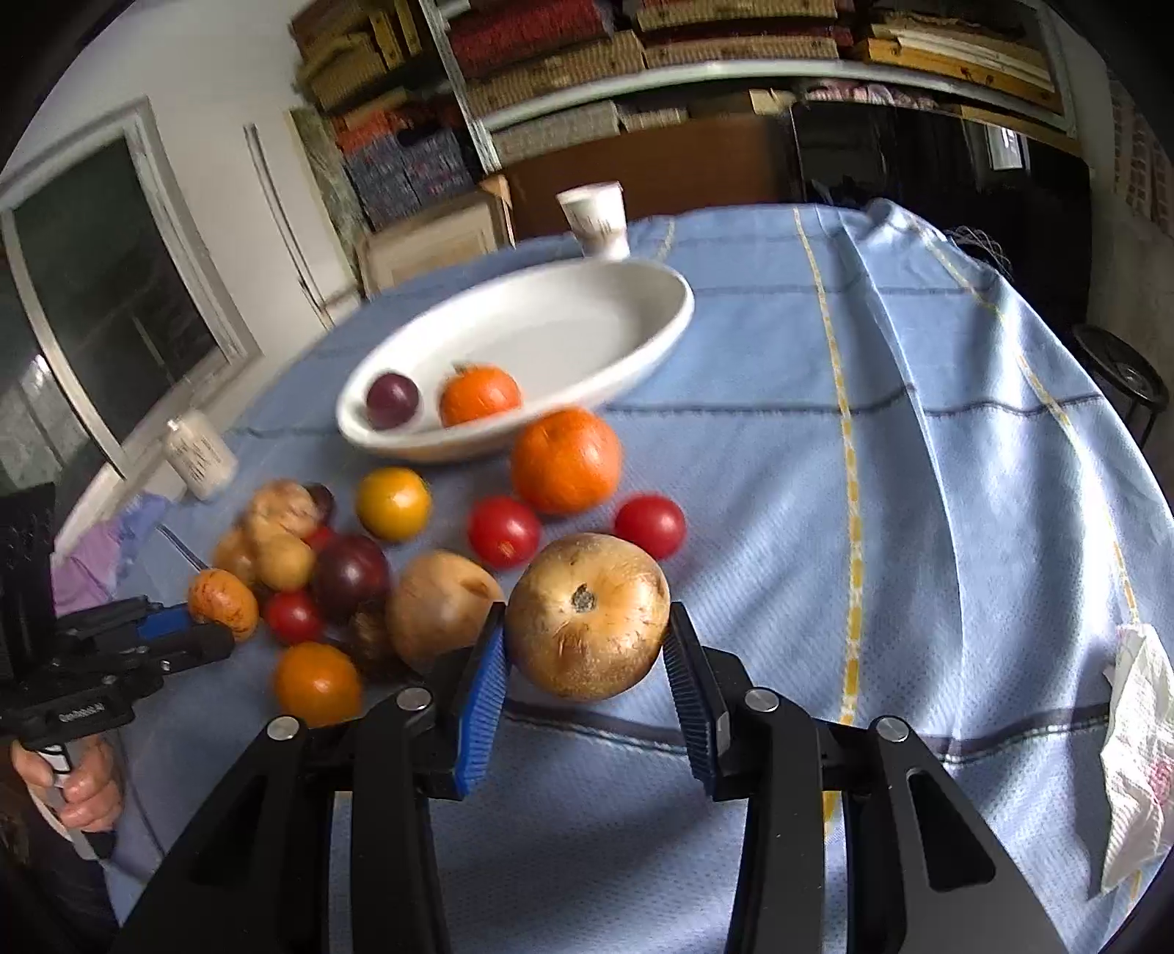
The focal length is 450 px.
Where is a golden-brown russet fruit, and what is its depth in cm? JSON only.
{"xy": [588, 615], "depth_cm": 10.5}
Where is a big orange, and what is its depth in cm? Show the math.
Position in the image: (567, 461)
Endpoints: (511, 480), (621, 446)
Span in the image = √((621 - 511)² + (480 - 446)²) = 115 px
True span ≈ 4.8 cm
Distance from the camera = focal length · true span / span in the image = 450 · 4.8 / 115 = 18.8 cm
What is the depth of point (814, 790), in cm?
5.1
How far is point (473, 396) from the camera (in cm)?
21.7
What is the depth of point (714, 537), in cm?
17.2
